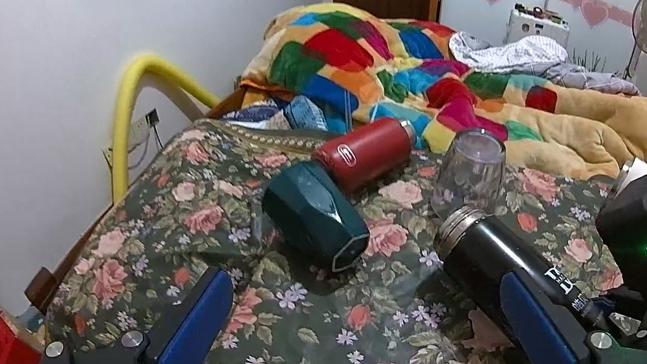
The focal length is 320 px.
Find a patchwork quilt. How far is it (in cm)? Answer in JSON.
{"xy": [392, 67], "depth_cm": 86.6}
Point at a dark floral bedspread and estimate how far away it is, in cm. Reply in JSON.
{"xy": [313, 346], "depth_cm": 23.1}
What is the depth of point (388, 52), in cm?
88.6
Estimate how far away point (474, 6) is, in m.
1.848
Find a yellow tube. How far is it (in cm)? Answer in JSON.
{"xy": [129, 104], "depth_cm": 93.1}
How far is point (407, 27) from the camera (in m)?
1.038
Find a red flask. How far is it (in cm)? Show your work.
Pixel: (363, 154)
Endpoints: (355, 129), (382, 174)
Size in the image = √((382 − 355)² + (174 − 129)²) = 52 px
Real size ≈ 5.8 cm
Distance from the camera = focal length × real size / size in the image = 320 × 5.8 / 52 = 35.7 cm
